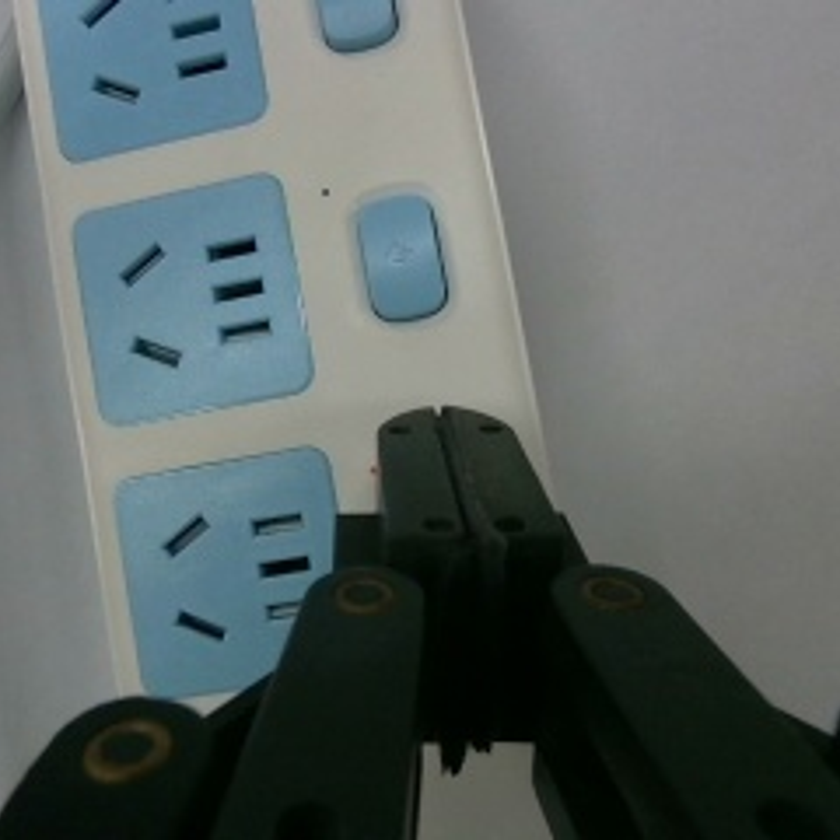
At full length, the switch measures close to 18 millimetres.
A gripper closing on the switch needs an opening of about 11 millimetres.
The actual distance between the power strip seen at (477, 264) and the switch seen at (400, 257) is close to 11 millimetres.
